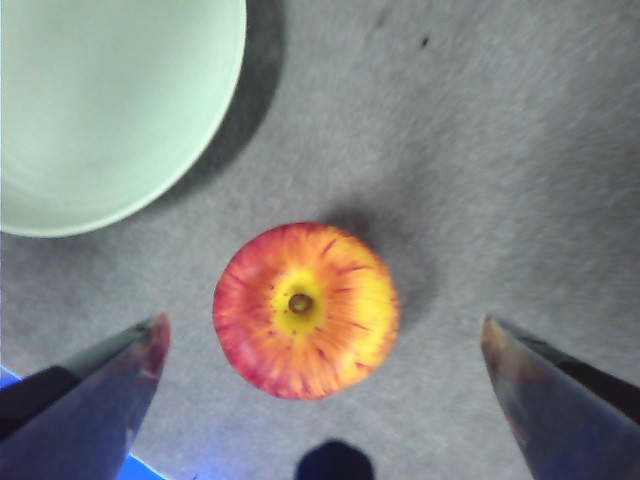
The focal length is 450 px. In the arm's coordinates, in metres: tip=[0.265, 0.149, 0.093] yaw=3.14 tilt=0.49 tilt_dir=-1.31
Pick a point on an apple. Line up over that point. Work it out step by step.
Apple: pixel (305, 311)
Where the gripper would land: (335, 319)
Error right in the picture: about -0.012 m
Error up in the picture: about 0.002 m
Picture right, in the arm's axes = (cos(yaw), sin(yaw)) = (cos(3.14), sin(3.14)) = (-1.000, 0.002)
Picture up, in the arm's axes = (-sin(yaw), cos(yaw)) = (-0.002, -1.000)
Move = error right * picture right + error up * picture up = -0.012 * (-1.000, 0.002) + 0.002 * (-0.002, -1.000) = (0.012, -0.002) m
New position = tip + move = (0.265, 0.149) + (0.012, -0.002) = (0.277, 0.147) m
Length of the move = sqrt(0.012^2 + (-0.002)^2) = 0.012 m
Lined up to begin with (within 0.02 m)? 0.012 < 0.02, so yes
